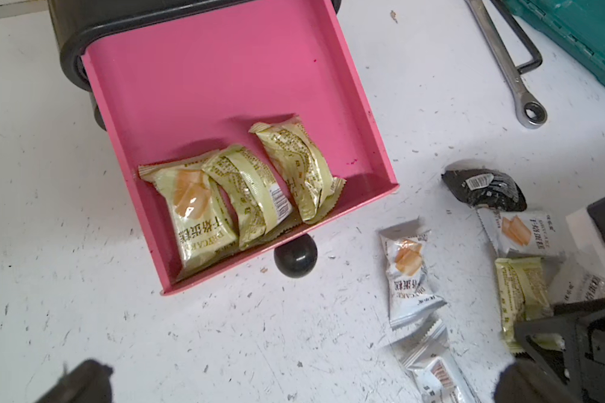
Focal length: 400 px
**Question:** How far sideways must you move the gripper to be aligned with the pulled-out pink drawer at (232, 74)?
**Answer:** Left: 2.3 inches

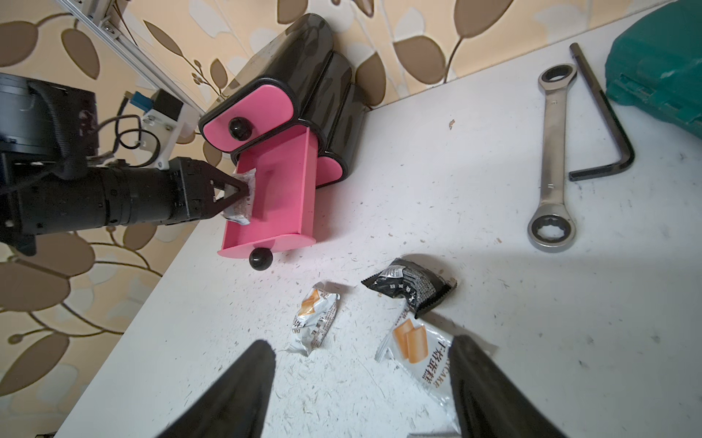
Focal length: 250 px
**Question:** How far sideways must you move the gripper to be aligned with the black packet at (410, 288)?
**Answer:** Right: 2.0 inches

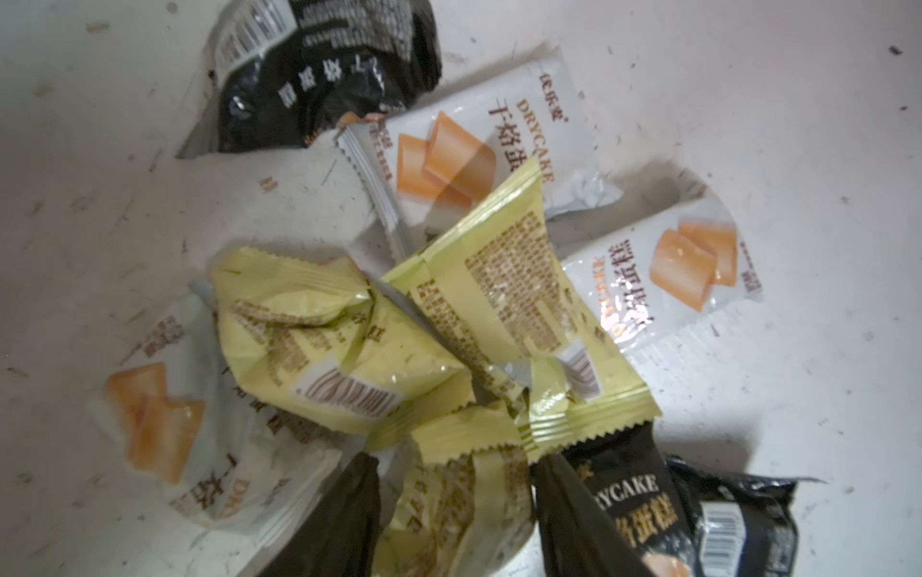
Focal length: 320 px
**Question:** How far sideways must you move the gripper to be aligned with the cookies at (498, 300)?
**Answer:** Right: 0.4 inches

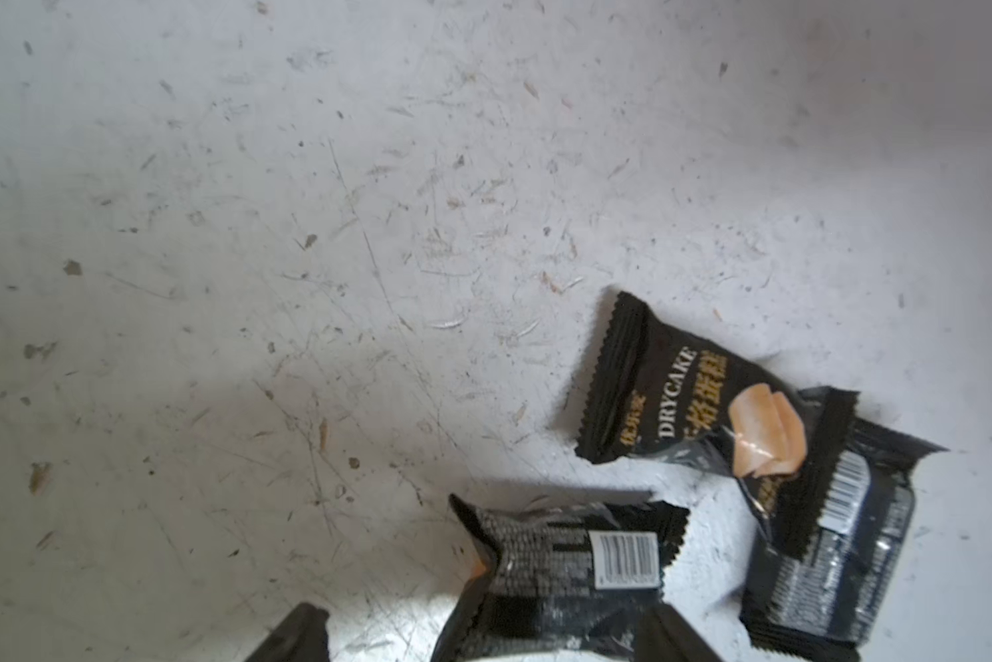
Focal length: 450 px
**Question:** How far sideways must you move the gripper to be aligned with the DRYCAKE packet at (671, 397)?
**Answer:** Right: 2.2 inches

